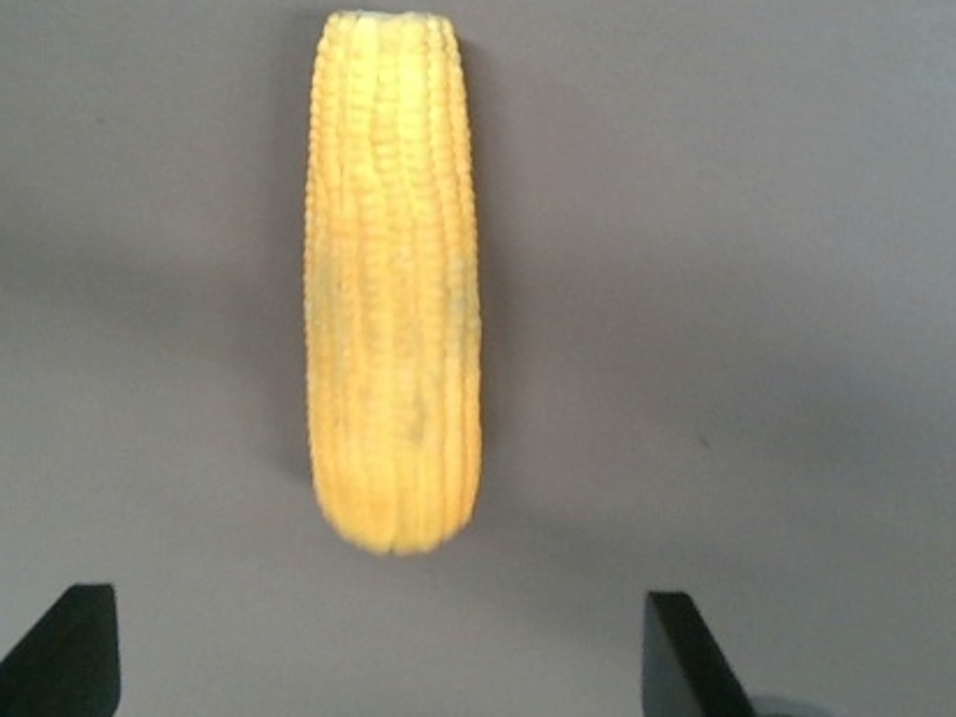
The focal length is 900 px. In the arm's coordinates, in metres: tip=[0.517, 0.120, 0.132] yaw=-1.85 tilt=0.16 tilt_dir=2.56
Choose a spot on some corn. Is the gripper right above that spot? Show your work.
Corn: at (392, 329)
Going straight down, the gripper lands at: (419, 424)
Offset right in the picture: about -0.007 m
Offset up in the picture: about 0.027 m
Picture right, in the arm's axes = (cos(yaw), sin(yaw)) = (cos(-1.85), sin(-1.85)) = (-0.276, -0.961)
Picture up, in the arm's axes = (-sin(yaw), cos(yaw)) = (0.961, -0.276)
Move = offset right * picture right + offset up * picture up = -0.007 * (-0.276, -0.961) + 0.027 * (0.961, -0.276) = (0.028, -0.001) m
New position = tip + move = (0.517, 0.120) + (0.028, -0.001) = (0.545, 0.119) m
Distance to move = sqrt(0.028^2 + (-0.001)^2) = 0.028 m
Lined up (within 0.02 m)? 0.028 >= 0.02, so no
